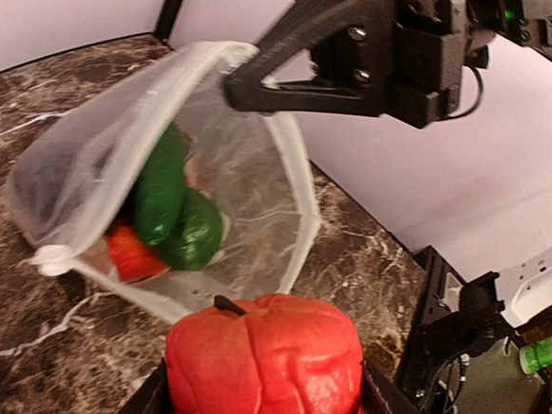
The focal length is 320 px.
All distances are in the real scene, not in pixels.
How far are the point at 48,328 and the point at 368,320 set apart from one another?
0.373 meters

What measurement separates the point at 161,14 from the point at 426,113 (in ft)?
2.146

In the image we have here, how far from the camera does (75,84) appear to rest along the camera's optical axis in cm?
39.3

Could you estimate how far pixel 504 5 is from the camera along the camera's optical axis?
0.152 m

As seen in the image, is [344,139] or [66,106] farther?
[344,139]

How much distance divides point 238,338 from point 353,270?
0.396 meters

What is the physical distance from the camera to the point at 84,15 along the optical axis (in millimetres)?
425

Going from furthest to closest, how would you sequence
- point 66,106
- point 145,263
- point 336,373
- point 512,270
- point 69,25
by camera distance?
point 69,25, point 66,106, point 512,270, point 145,263, point 336,373

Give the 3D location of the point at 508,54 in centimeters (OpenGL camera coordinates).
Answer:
(35.3, 22.7, -36.4)

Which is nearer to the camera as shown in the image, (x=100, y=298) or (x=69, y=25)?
(x=100, y=298)

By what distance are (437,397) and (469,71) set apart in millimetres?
483

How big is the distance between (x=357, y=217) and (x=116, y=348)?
0.405 metres

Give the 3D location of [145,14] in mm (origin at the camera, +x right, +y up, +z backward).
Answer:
(-264, 396, -547)

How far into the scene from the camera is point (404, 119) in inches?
5.97

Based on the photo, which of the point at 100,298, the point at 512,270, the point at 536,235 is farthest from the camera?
the point at 536,235

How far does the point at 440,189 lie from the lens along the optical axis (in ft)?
1.734

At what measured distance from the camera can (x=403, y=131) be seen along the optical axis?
515 mm

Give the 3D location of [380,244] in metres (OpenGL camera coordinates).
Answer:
(0.172, -0.061, -0.513)

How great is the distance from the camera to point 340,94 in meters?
0.148

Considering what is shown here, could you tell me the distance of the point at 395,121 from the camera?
0.513 meters

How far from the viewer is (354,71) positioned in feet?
0.470

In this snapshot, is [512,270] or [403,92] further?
[512,270]

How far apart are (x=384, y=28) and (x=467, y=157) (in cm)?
44.2
